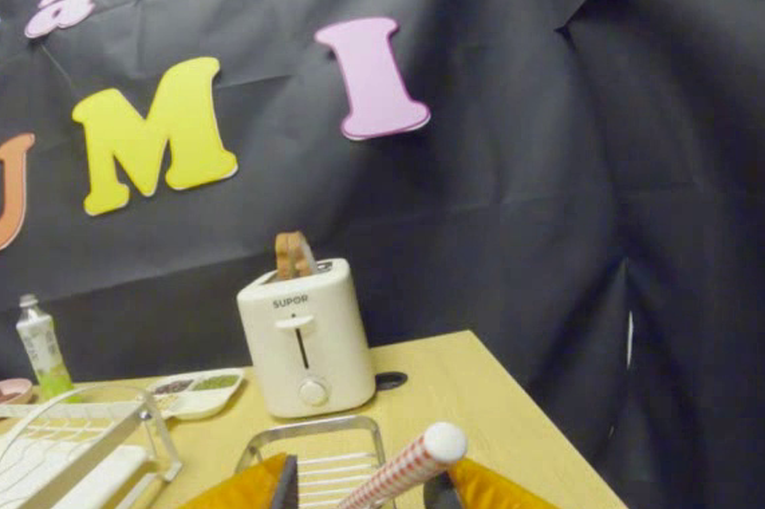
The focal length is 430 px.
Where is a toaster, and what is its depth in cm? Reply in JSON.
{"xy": [306, 339], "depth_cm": 42.3}
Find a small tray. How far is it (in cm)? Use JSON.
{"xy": [196, 393], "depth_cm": 54.0}
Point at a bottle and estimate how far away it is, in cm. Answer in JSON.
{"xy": [42, 346], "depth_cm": 52.2}
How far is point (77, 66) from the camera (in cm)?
68.1
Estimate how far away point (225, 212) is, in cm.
73.9
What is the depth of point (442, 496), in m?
0.12
